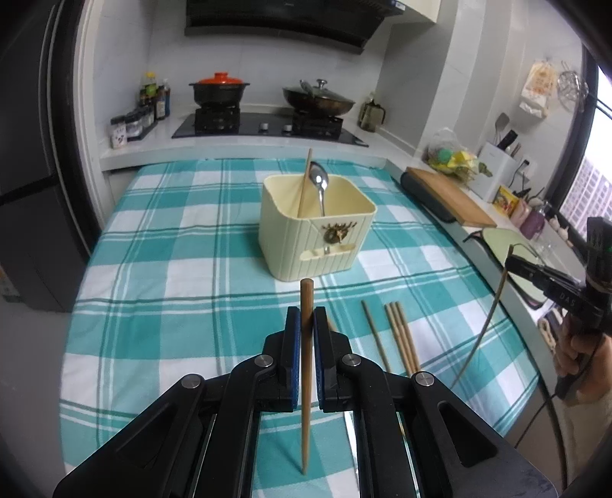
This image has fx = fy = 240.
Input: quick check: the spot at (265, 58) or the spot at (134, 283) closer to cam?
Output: The spot at (134, 283)
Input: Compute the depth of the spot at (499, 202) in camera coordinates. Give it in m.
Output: Approx. 0.730 meters
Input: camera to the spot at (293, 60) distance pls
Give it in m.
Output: Approx. 0.882 meters
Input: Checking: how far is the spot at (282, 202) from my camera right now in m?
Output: Approx. 0.394 meters
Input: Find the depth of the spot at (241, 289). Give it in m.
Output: Approx. 0.341 meters
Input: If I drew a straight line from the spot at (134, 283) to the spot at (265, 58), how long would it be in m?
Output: Approx. 1.129 meters
